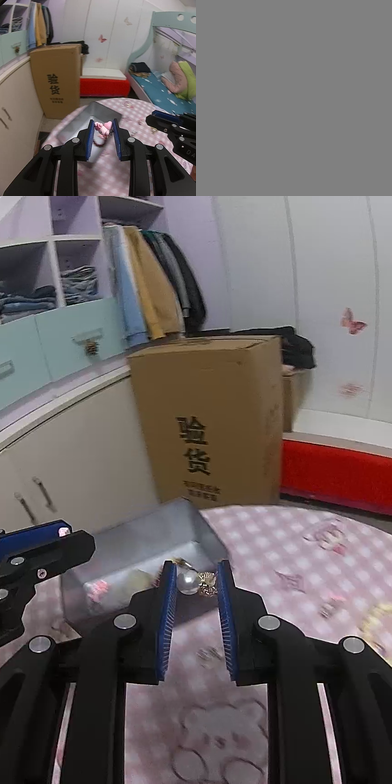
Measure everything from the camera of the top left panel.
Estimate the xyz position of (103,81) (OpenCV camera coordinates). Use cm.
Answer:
(7.0, -22.0, 125.5)

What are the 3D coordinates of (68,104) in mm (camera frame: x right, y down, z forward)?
(-313, 64, 972)

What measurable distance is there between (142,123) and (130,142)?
26.3 centimetres

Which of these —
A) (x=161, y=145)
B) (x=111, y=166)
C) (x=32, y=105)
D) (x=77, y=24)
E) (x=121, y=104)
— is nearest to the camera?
(x=161, y=145)

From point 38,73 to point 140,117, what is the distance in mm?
856

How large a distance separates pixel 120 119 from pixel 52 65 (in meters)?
0.712

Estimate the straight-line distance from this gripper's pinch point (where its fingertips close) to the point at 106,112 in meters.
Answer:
0.129

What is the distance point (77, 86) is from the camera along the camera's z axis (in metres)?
0.891

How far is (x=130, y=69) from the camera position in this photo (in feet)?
4.672

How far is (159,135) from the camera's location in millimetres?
251

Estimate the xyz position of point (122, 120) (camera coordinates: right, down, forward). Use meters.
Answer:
(0.083, 0.074, 0.301)

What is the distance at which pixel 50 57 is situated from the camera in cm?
63.1

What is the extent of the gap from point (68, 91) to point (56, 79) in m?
0.165

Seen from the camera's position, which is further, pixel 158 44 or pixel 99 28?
pixel 158 44

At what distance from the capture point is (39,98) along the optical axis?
2.873 ft

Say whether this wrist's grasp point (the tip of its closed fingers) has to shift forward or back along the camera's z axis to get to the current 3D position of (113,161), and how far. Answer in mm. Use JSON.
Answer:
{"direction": "forward", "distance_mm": 61}

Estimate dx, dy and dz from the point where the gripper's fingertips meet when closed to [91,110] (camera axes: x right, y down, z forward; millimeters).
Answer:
(-27, -3, 144)

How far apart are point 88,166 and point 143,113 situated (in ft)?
0.903

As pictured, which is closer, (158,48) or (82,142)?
(82,142)

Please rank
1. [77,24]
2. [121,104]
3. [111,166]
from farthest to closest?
[77,24]
[121,104]
[111,166]

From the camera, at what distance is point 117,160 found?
0.192 m

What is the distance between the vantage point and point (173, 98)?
101.4 centimetres

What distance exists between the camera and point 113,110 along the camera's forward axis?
0.238m

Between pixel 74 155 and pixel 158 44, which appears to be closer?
pixel 74 155

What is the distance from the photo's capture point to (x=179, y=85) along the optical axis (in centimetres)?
98.7

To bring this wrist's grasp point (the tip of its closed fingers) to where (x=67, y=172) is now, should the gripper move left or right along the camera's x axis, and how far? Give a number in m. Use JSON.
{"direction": "left", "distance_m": 0.027}

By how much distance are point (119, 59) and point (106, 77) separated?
459 mm
